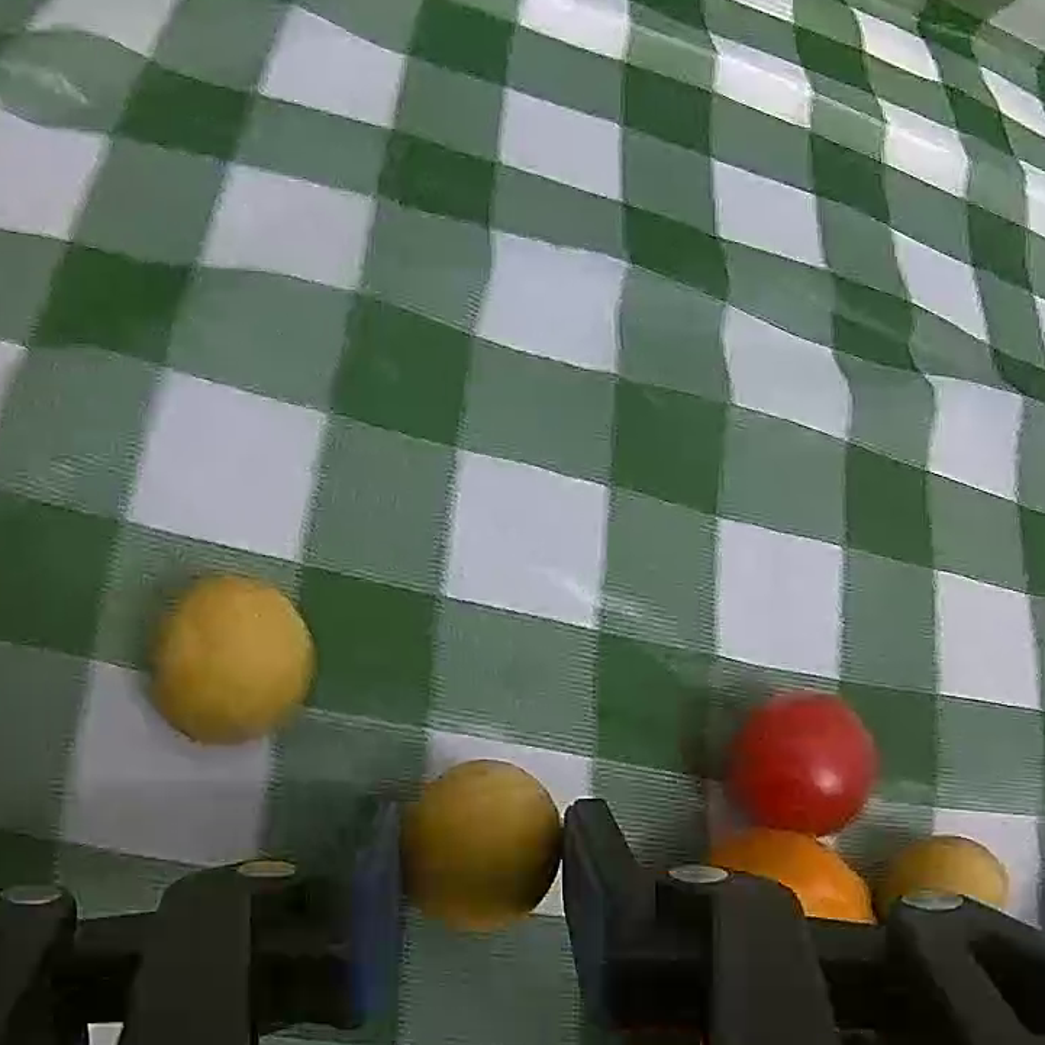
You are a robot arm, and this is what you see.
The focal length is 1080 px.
To grasp the small yellow fruit at pixel 236,645, what opening width is needed? About 1.0 inches.
